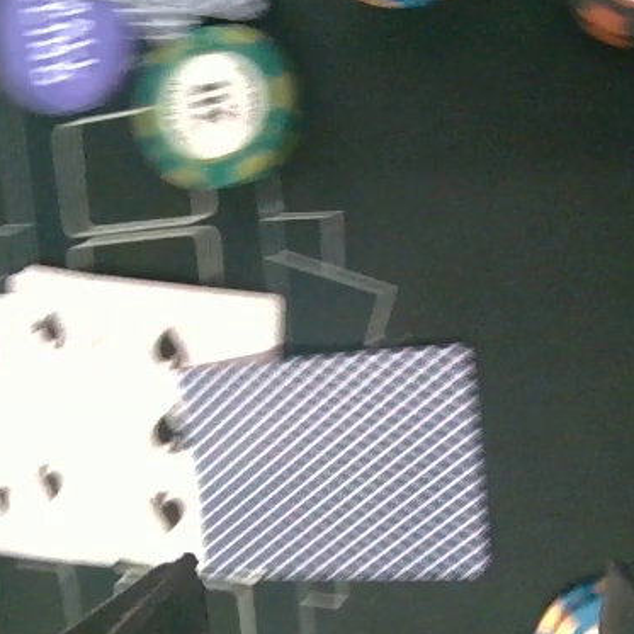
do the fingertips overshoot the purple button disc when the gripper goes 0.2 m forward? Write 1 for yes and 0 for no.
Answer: 1
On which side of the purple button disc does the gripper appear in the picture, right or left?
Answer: right
